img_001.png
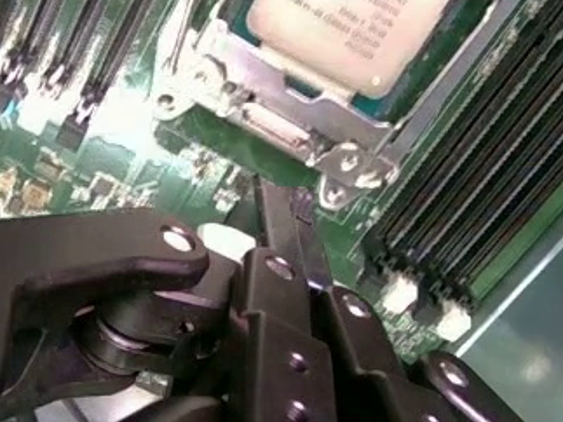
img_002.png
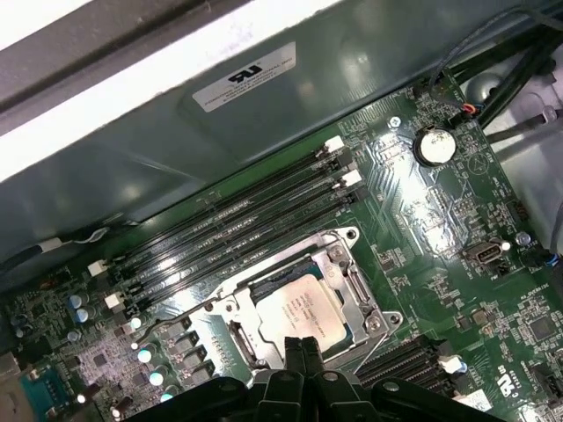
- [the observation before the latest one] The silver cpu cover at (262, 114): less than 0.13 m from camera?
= no
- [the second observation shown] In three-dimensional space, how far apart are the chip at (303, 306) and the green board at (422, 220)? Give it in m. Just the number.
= 0.085
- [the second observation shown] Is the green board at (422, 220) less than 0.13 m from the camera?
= no
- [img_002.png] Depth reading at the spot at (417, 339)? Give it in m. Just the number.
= 0.201
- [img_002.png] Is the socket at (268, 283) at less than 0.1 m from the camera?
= no
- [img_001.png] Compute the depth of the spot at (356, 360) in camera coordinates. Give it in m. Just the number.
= 0.109
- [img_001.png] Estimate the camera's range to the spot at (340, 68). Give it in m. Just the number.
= 0.184
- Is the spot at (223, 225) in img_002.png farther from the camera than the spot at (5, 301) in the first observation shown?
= yes
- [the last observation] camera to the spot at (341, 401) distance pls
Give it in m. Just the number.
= 0.094
